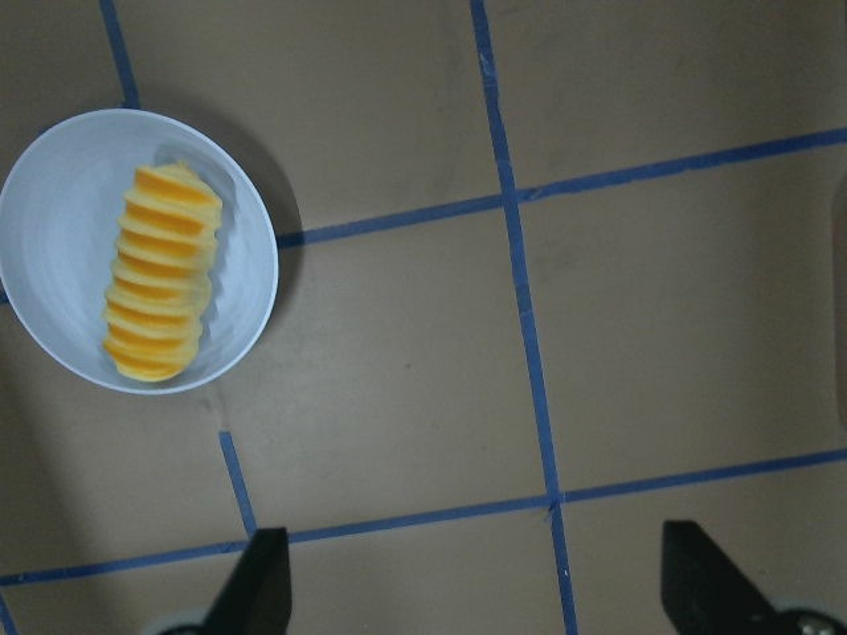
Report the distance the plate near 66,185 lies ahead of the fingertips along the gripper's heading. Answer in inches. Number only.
11.4
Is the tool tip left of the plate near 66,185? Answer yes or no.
No
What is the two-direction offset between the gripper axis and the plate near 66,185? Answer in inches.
10.6 to the left, 5.0 up
